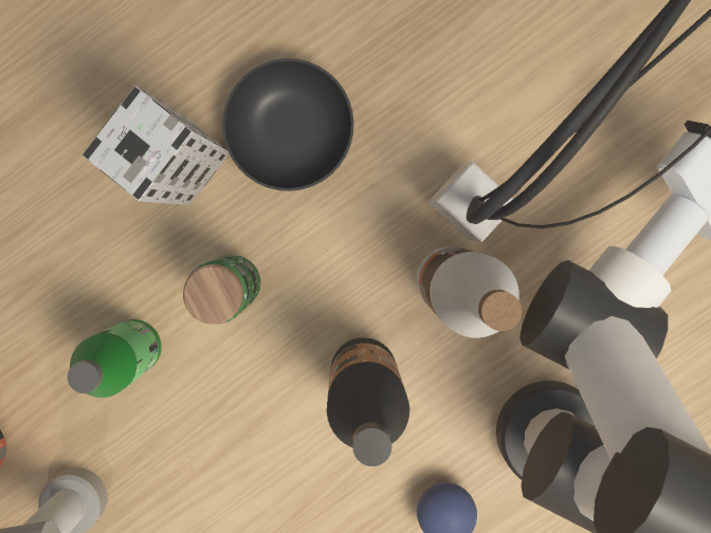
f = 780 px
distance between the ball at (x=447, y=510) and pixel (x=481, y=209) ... 36.2 centimeters
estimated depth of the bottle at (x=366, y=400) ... 66.9 centimeters
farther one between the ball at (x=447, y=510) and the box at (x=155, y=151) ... the ball
